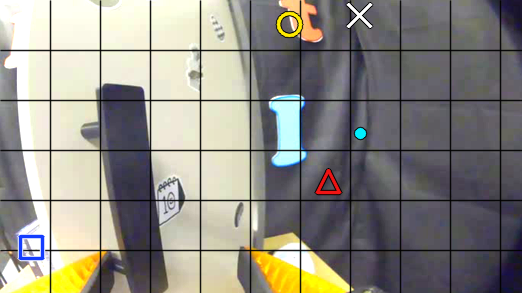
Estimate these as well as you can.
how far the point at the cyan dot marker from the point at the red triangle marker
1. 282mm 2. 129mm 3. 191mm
1
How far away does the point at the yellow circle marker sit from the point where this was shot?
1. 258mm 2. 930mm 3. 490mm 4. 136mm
2
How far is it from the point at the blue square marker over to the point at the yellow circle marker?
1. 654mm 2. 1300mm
2
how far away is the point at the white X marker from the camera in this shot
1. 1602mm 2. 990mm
2
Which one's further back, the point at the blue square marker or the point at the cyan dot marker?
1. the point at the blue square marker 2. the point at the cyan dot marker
2
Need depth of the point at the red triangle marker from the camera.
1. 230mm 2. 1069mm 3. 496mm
2
